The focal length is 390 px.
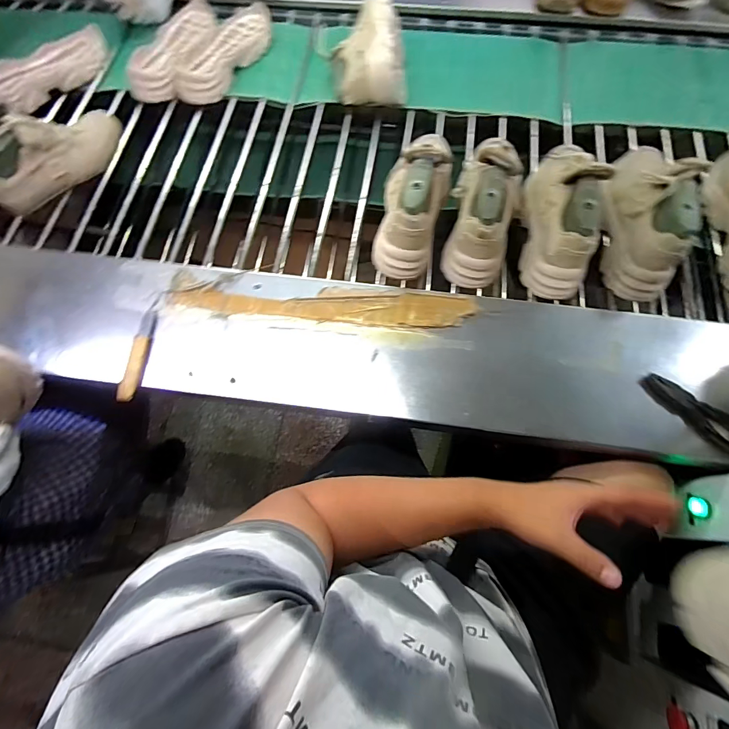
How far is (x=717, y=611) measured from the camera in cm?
29.0

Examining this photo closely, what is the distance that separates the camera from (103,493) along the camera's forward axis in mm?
821

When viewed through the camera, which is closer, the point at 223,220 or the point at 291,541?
the point at 291,541

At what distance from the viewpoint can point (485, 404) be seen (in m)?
0.637

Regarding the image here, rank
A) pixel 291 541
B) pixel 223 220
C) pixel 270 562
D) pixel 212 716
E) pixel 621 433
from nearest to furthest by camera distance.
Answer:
pixel 212 716 < pixel 270 562 < pixel 291 541 < pixel 621 433 < pixel 223 220

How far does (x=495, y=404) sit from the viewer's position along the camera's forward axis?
0.638 m

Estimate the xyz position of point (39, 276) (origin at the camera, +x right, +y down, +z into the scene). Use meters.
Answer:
(-0.765, -0.208, 0.923)

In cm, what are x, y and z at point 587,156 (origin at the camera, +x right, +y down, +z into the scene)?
(39.7, -36.9, 69.8)

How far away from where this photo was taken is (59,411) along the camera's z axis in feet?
2.633

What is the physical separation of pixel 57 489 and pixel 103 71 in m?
1.046

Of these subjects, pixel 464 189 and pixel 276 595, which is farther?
pixel 464 189

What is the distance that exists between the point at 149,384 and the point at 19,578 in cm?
40.6

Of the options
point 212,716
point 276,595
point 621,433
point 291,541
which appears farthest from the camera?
point 621,433

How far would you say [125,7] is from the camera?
3.492ft

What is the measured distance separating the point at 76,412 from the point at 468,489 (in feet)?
2.653

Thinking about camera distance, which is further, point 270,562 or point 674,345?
point 674,345

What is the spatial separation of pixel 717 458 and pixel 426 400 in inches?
17.90

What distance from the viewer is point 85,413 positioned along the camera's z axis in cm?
81.1

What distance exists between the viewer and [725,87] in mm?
988

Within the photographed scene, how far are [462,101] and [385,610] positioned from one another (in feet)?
3.463

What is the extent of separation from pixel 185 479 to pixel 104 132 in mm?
1015

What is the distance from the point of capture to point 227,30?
102.7 centimetres

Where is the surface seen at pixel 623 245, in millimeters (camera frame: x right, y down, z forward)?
(478, -219, 723)
